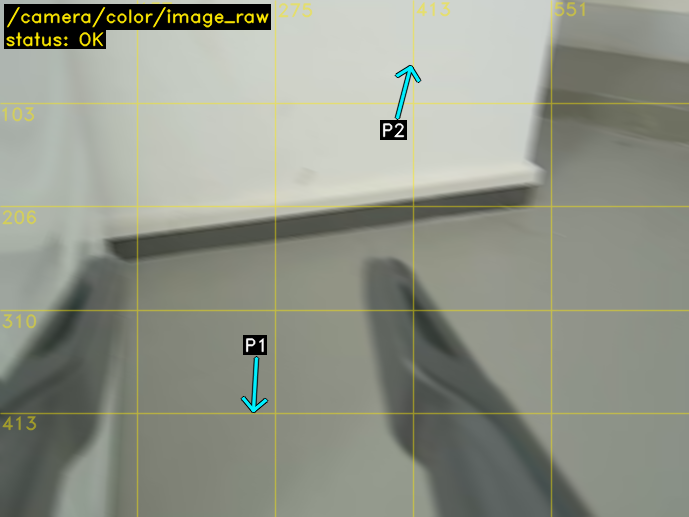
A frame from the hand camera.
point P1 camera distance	72.5 cm
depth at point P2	89.3 cm
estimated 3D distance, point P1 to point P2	51.8 cm
